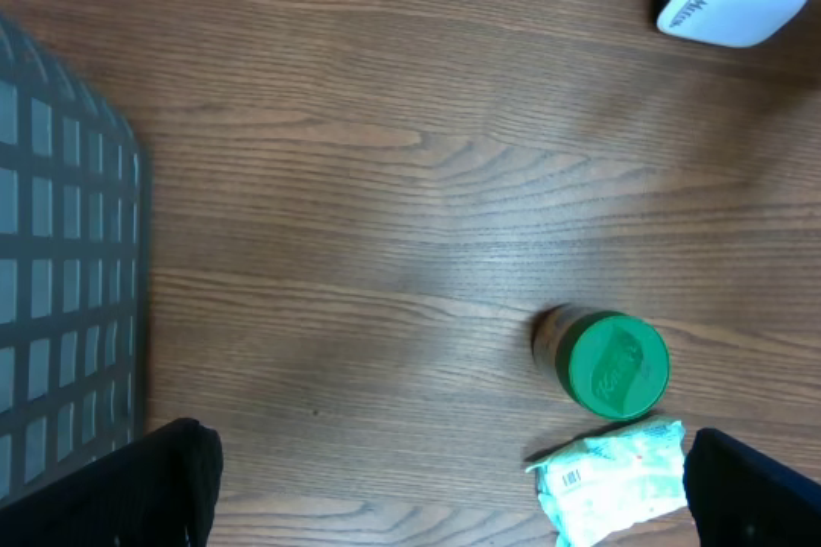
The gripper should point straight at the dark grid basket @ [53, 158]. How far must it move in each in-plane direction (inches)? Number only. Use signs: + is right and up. [-7.2, 0.8]
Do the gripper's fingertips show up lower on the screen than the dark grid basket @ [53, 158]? yes
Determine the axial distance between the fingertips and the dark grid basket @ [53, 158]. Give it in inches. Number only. 6.1
